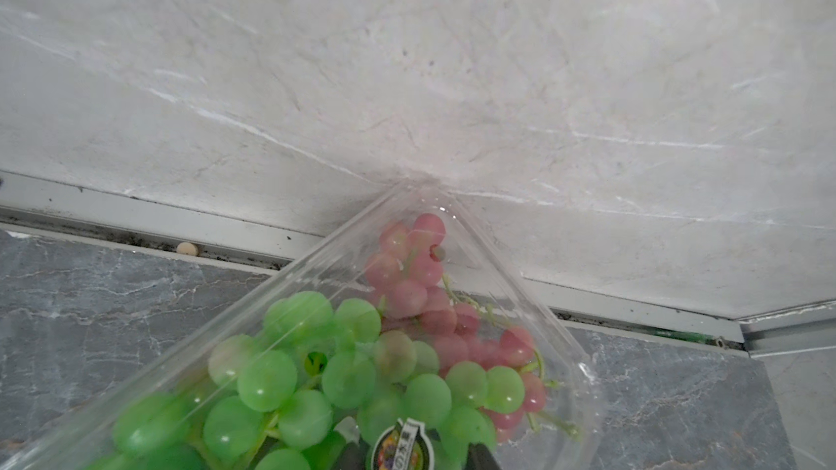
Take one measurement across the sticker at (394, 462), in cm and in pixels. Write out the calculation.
Physical size ≈ 1.5 cm
Edges: (372, 460), (433, 468)
Size in the image = sqrt((433 - 372)^2 + (468 - 460)^2) = 62 px
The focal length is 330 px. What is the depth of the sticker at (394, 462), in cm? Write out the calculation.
Distance = focal length * physical size / size in the image = 330 * 1.5 / 62 = 8.0 cm
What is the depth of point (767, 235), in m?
0.207
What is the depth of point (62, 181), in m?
0.186
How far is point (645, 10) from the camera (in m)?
0.099
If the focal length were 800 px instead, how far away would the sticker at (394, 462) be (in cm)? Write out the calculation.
Distance = focal length * physical size / size in the image = 800 * 1.5 / 62 = 19.4 cm
